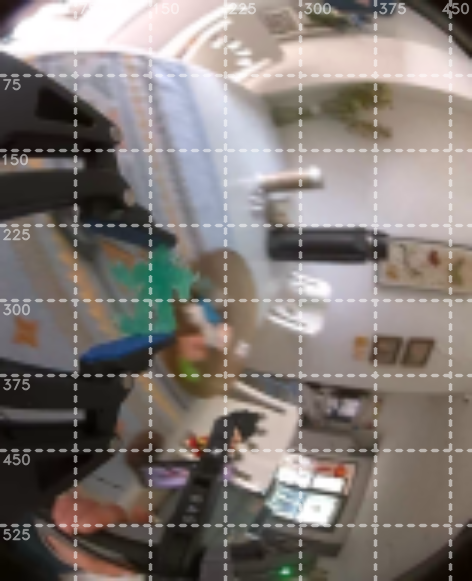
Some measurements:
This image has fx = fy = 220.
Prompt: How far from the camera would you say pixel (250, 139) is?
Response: Around 56.9 cm

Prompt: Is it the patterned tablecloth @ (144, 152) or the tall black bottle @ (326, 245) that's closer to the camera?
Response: The patterned tablecloth

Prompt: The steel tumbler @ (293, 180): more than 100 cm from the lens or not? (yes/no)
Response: No

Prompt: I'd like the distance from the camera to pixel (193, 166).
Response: Around 38.2 cm

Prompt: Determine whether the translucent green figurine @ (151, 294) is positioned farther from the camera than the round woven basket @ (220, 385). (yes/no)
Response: No

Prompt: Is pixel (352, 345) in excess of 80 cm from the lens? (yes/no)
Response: Yes

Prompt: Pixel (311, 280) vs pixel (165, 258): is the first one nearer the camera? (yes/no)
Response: No

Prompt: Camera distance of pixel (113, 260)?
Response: Around 26.9 cm

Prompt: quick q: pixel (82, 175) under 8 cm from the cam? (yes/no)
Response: Yes

